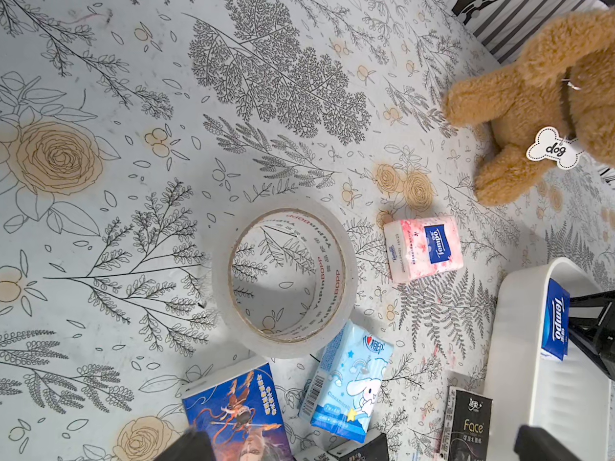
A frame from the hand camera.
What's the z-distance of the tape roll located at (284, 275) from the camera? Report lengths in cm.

25.4 cm.

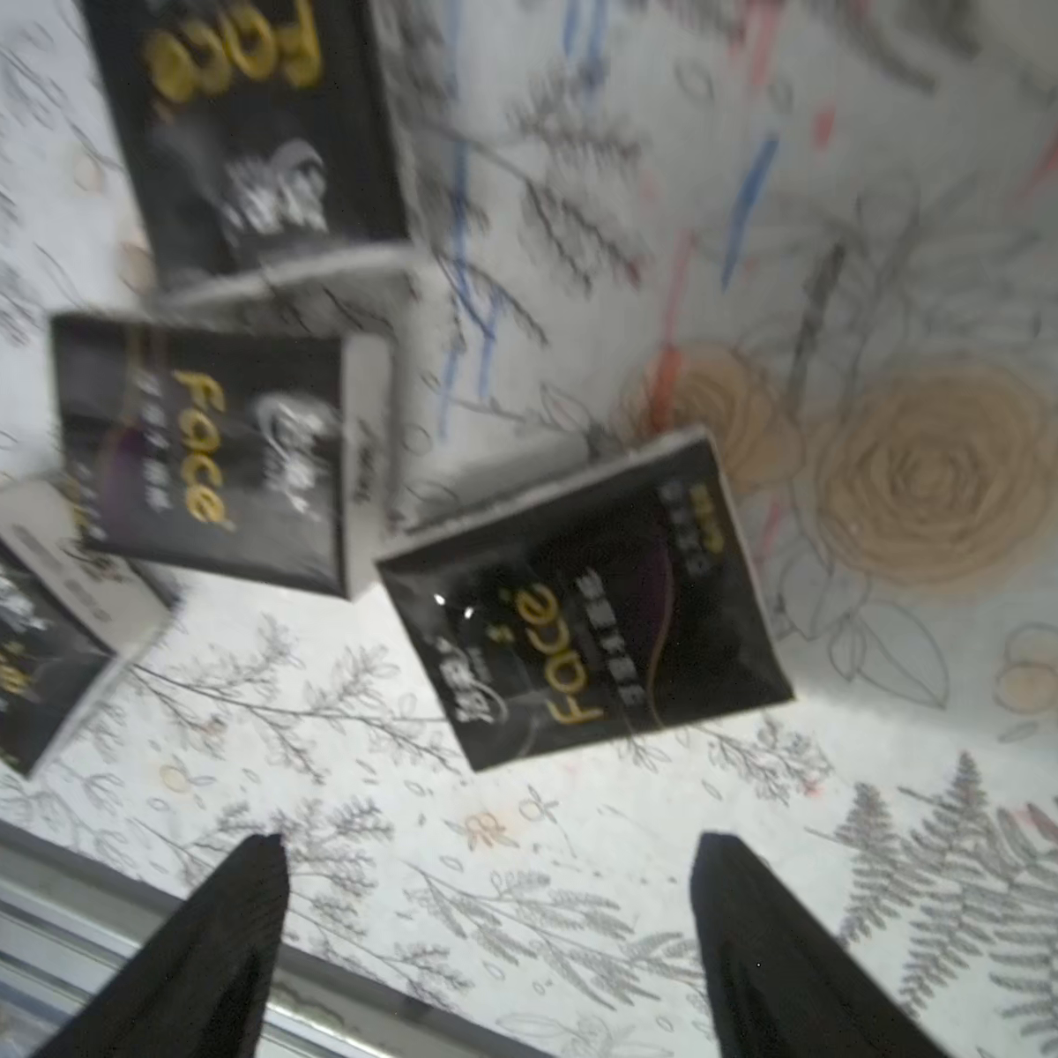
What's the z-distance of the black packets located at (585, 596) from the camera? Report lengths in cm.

10.1 cm.

